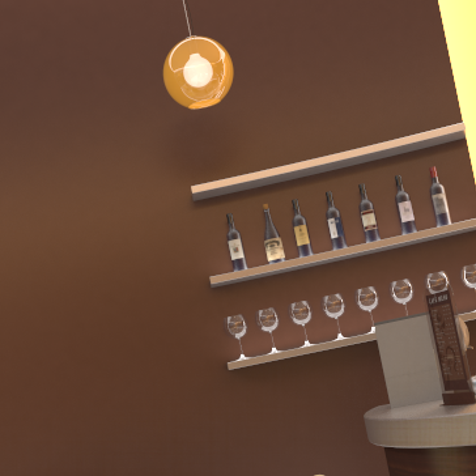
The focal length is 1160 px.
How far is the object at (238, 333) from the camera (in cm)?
571.3
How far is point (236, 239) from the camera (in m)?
5.659
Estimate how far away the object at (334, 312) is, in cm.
565.4
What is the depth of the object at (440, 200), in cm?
553.6
